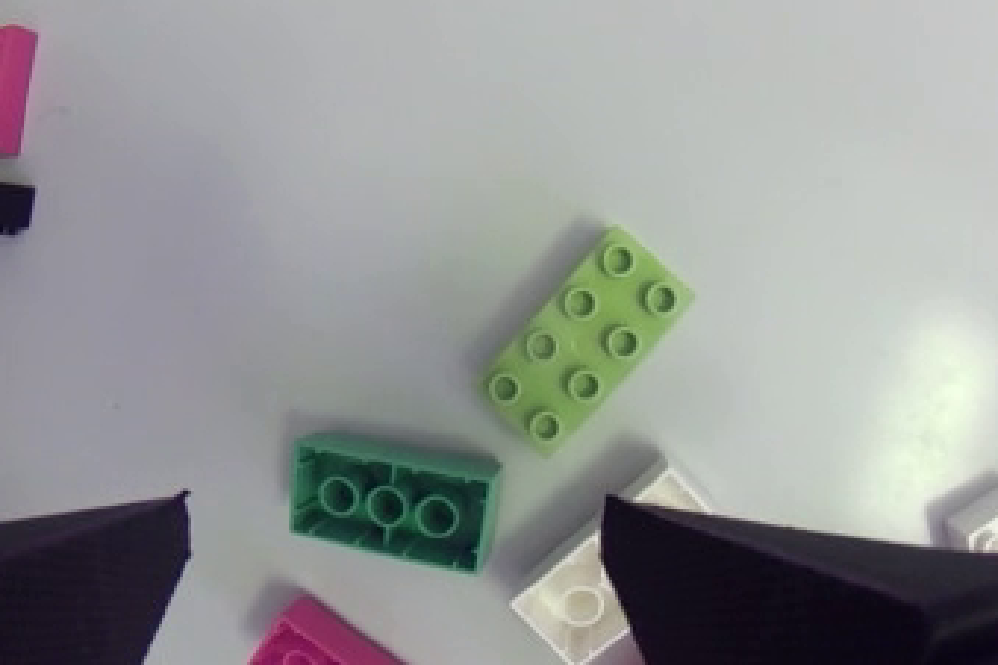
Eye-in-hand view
With the gripper opened to 50 millimeters, will the lime brick located at [587, 336] fit between the fingers? Answer in JSON.
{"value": true}
How long do you think the lime brick located at [587, 336] is (mm)? Answer in JSON.
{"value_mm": 61}
Distance, the green brick located at [395, 495] to the lime brick located at [587, 336] (mm)? Answer in JSON.
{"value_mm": 78}
Find the distance between the green brick located at [395, 495] and the camera. [mm] Answer in JSON.
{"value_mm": 208}
